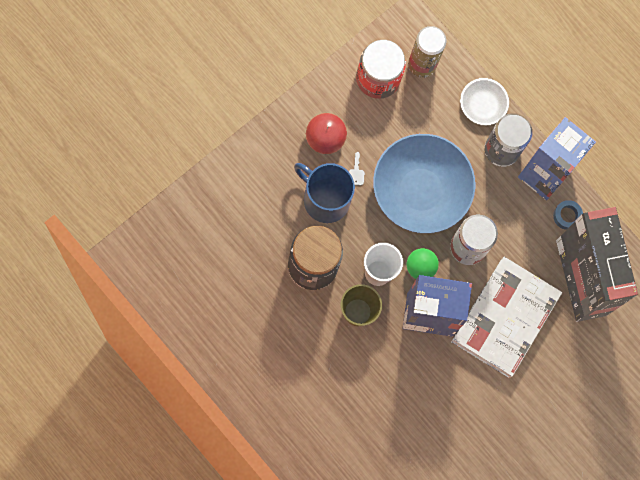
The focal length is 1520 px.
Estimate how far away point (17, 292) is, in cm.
358.8
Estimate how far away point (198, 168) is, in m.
2.723
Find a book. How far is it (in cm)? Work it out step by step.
Pixel: (507, 317)
Edge pixels: (481, 359), (532, 275)
Size in the image = √((532 − 481)² + (359 − 275)²) = 98 px
Real size ≈ 17.8 cm
Depth = focal length × real size / size in the image = 1520 × 17.8 / 98 = 276.1 cm
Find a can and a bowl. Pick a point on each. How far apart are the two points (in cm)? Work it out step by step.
Can: pixel (473, 239), depth ≈ 259.9 cm
Bowl: pixel (484, 101), depth ≈ 277.8 cm
Gap in the image plane ≈ 25.6 cm
Depth gap = 277.8 − 259.9 = 17.9 cm
Total distance = √(gap in the image plane² + depth gap²) = √(25.6² + 17.9²) = 31.2 cm
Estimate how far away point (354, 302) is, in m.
2.683
